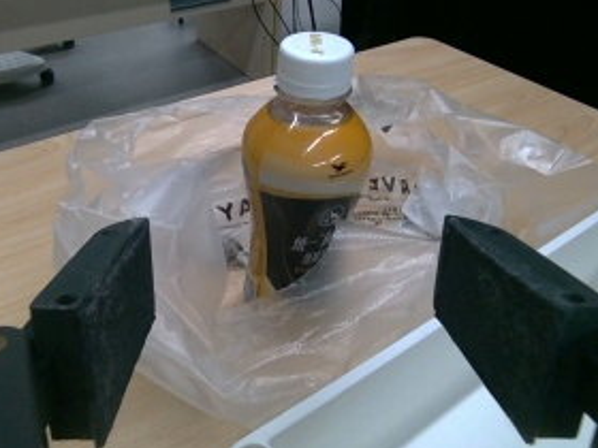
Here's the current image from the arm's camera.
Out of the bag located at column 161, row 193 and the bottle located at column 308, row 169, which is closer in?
The bottle
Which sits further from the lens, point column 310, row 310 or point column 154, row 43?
Point column 154, row 43
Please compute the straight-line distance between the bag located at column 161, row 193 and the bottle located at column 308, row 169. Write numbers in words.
Four inches
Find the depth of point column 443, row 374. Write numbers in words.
Nine inches
